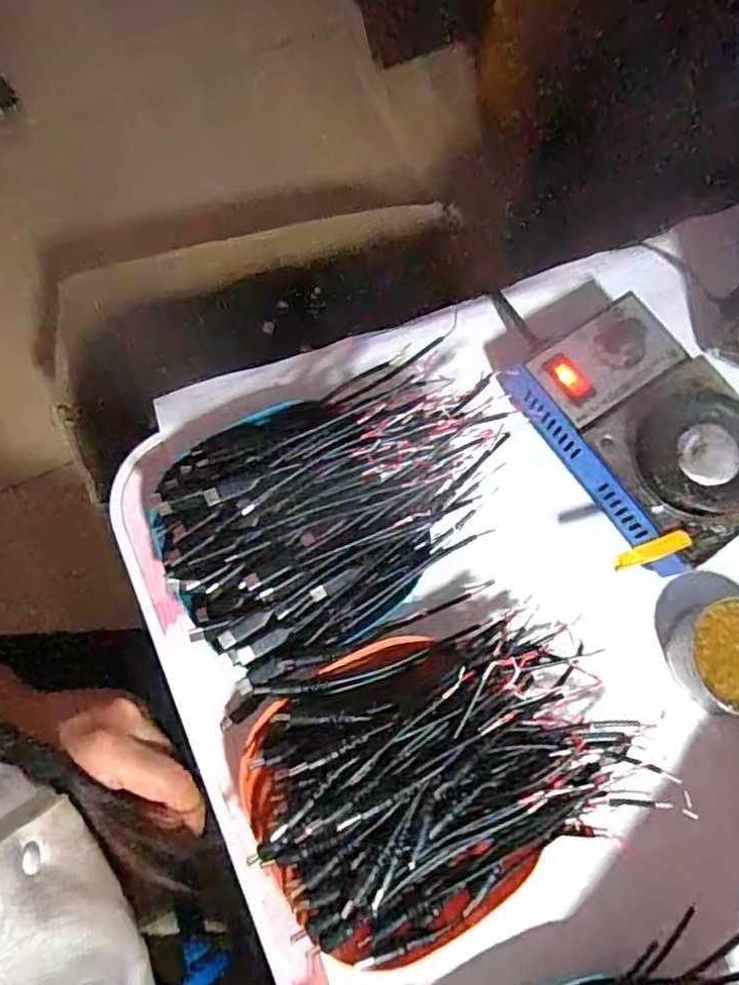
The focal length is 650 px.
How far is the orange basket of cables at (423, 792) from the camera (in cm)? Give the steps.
Opposite edges: (258, 861), (580, 649)
Actual size ≈ 19.4 cm
Size in the image = sqrt((580 - 258)^2 + (861 - 649)^2) = 386 px
Depth = focal length * actual size / size in the image = 650 * 19.4 / 386 = 32.7 cm
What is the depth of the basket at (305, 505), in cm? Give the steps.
Opposite edges: (165, 583), (505, 413)
Actual size ≈ 21.3 cm
Size in the image = sqrt((505 - 165)^2 + (583 - 413)^2) = 380 px
Depth = focal length * actual size / size in the image = 650 * 21.3 / 380 = 36.4 cm
